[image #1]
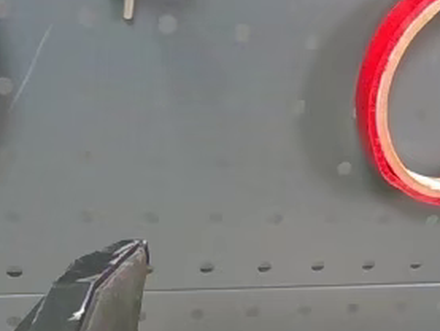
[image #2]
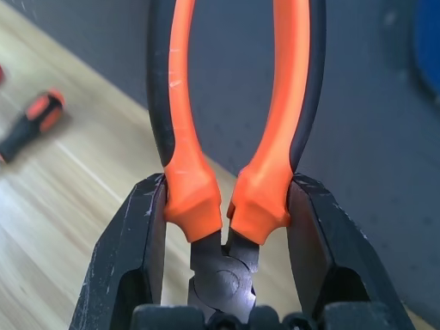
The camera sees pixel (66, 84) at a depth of 36.9 cm.
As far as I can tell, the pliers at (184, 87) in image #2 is 10.5 cm from the camera.
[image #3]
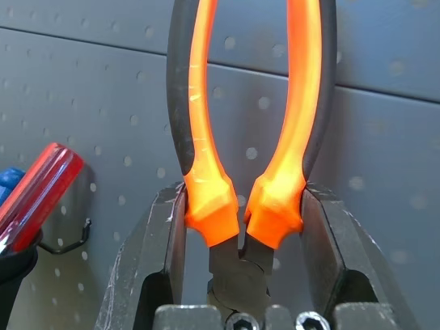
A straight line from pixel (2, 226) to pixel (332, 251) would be 17.3 cm long.
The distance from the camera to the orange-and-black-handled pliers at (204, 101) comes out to 12.0 cm.
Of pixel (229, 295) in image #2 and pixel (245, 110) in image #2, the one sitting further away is pixel (245, 110) in image #2.
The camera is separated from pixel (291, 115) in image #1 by 23.1 cm.
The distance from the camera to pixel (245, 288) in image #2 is 11.5 cm.
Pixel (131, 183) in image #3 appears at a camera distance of 19.2 cm.
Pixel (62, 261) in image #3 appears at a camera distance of 22.7 cm.
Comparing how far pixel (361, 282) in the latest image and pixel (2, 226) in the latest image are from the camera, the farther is pixel (2, 226) in the latest image.
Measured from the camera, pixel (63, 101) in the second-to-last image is 33.6 cm away.
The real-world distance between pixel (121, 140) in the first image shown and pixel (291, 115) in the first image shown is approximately 6.1 cm.
